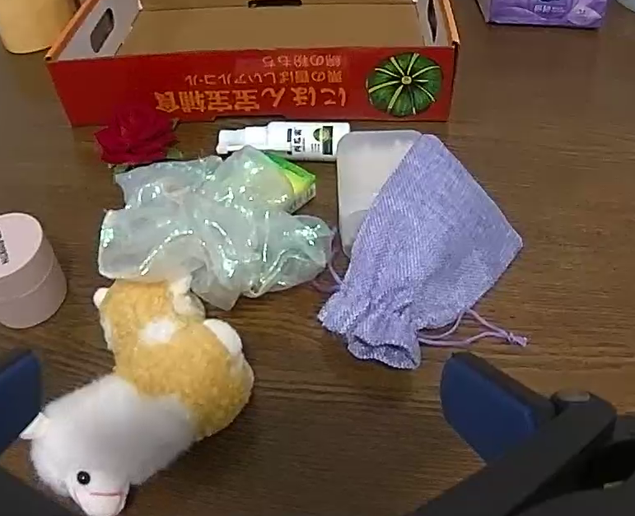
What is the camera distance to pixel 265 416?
0.318 m

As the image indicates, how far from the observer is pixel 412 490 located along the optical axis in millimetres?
288

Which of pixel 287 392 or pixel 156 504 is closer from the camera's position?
pixel 156 504

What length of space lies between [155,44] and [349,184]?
32.6 cm

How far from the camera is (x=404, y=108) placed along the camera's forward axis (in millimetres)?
469

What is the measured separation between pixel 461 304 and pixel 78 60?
34.6 cm

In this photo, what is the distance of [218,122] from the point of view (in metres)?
0.490

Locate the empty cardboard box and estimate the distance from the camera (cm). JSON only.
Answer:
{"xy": [256, 87], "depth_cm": 46.2}

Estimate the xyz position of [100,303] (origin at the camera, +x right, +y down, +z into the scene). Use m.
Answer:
(-0.122, 0.027, 0.331)

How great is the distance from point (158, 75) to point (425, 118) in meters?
0.215

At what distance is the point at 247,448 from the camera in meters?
0.305

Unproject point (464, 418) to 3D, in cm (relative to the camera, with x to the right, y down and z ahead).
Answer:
(3.1, 3.4, 12.3)

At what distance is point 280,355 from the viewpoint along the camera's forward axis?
344 mm

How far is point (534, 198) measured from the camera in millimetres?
422

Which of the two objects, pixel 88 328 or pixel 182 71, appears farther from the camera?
pixel 182 71

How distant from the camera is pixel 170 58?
443mm

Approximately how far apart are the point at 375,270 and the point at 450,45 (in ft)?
0.668

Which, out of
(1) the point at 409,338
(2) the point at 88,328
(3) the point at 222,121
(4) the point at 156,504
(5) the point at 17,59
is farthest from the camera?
(5) the point at 17,59
